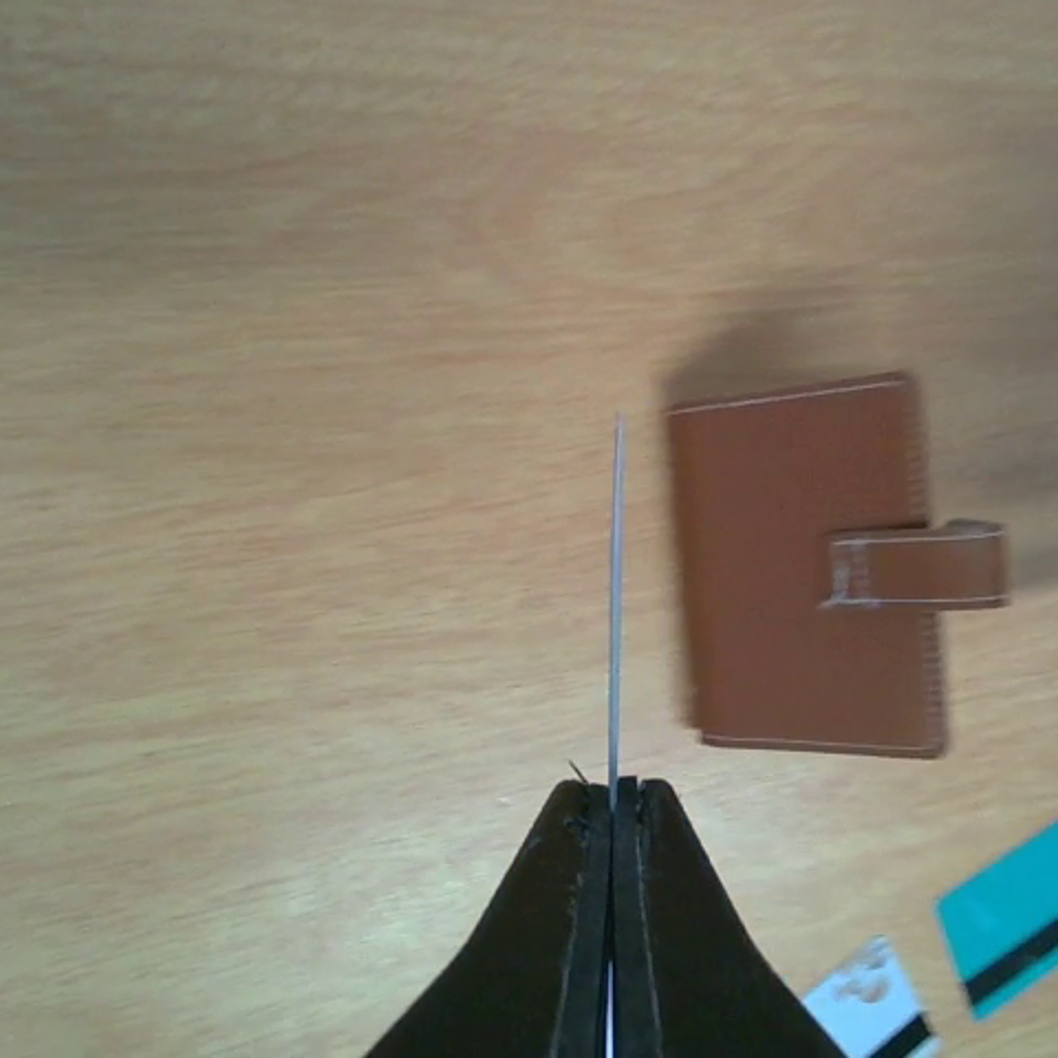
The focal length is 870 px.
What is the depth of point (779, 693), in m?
0.250
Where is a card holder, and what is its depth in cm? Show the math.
Position in the image: (821, 574)
Opposite edges: (828, 384), (858, 751)
Size in pixels = √((858 - 828)² + (751 - 384)²) = 368 px
Physical size ≈ 10.2 cm
Depth = focal length × physical size / size in pixels = 870 × 10.2 / 368 = 24.1 cm
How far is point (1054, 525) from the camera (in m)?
0.314
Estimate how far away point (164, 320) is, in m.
0.220
